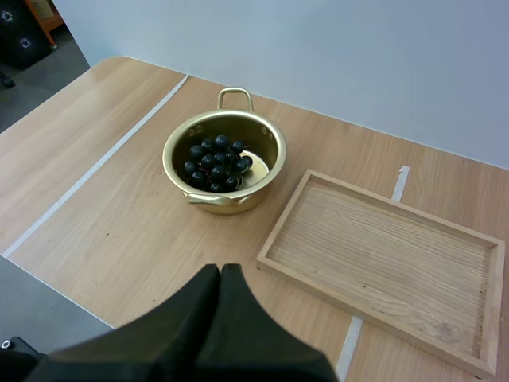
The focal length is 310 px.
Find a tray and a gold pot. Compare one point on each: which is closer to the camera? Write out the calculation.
Tray: pixel (417, 274), depth ≈ 37.0 cm
Gold pot: pixel (246, 126), depth ≈ 46.9 cm
Comparison: 37.0 < 46.9
Answer: tray
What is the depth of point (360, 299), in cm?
35.5
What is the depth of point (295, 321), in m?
0.352
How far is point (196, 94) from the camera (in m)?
0.605
